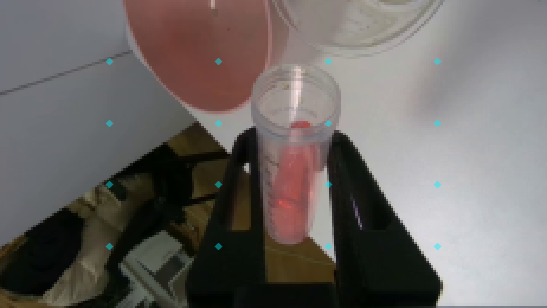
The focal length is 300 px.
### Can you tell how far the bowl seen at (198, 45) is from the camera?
0.290m

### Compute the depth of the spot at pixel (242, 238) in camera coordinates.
0.078m

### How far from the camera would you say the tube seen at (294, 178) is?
0.118m

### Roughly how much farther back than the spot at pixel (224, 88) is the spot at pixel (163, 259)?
2.281m

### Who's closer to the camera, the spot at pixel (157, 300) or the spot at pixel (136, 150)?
the spot at pixel (136, 150)

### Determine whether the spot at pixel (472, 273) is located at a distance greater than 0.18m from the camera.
yep

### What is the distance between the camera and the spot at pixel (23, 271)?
0.831m

